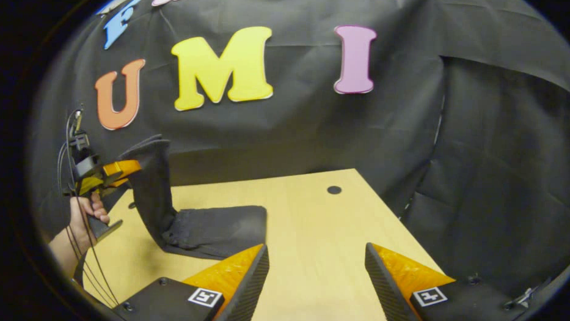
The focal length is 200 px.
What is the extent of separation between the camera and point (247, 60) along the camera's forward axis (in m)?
0.321

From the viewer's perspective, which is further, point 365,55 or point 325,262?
point 365,55

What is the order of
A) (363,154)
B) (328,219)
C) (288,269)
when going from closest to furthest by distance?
1. (288,269)
2. (328,219)
3. (363,154)

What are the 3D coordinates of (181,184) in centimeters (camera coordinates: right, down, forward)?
(-27.4, 6.6, 45.9)

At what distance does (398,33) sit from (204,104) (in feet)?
1.411

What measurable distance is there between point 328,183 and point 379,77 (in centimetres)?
27.2

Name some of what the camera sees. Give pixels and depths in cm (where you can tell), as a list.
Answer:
- bench (316,218): 29.9 cm
- jeans (212,233)

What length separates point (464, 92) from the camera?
268 millimetres

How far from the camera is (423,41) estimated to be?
0.892 feet

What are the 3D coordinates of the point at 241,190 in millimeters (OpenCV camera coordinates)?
(-96, 71, 410)

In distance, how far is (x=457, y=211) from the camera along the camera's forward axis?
0.337 m

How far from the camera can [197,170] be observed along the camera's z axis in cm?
43.7

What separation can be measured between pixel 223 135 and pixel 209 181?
14.2 cm

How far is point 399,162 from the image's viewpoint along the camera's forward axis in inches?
16.49

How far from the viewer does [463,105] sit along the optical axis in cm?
28.1

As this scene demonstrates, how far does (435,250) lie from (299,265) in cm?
48.4

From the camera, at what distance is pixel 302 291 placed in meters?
0.177

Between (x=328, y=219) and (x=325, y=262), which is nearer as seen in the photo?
(x=325, y=262)
